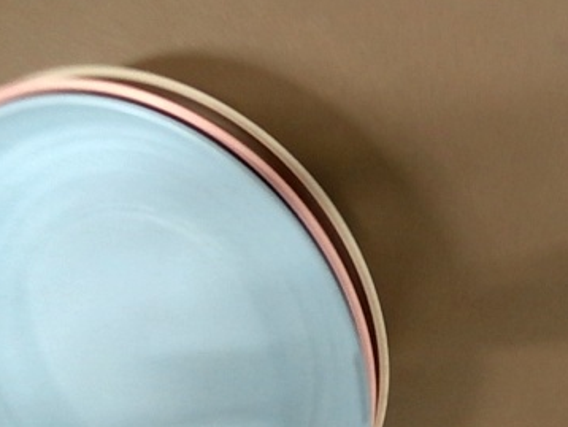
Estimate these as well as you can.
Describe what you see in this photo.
A stack of round plates or shallow bowls sits on a plain brown surface, partly cut off by the left and bottom edges of the photo. The top one is light blue, with a pink rim and a cream or beige rim showing beneath it. The image is a little blurry, and the stack casts a soft shadow on the surface.

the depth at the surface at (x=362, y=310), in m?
0.189m

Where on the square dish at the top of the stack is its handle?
The dish at the top of the stack is round, not square, and no handle is visible on it.

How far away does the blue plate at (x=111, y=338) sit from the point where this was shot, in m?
0.248m

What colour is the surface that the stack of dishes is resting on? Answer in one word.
Brown

